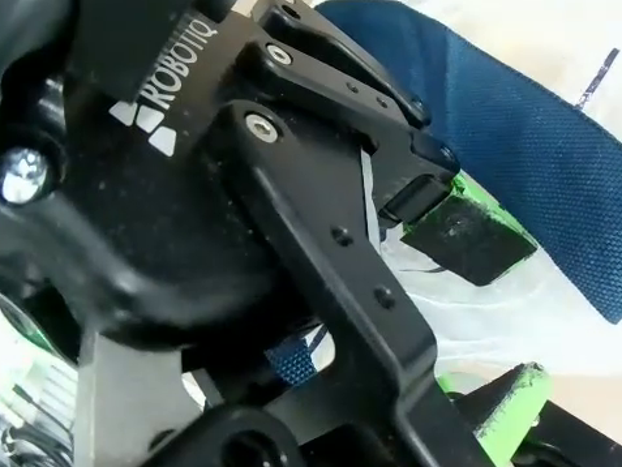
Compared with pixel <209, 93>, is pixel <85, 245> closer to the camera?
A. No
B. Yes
B
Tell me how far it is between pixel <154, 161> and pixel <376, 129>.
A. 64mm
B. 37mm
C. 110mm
A
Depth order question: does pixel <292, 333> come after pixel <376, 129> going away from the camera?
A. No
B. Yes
A
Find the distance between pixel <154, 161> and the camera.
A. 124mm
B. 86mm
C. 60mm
B
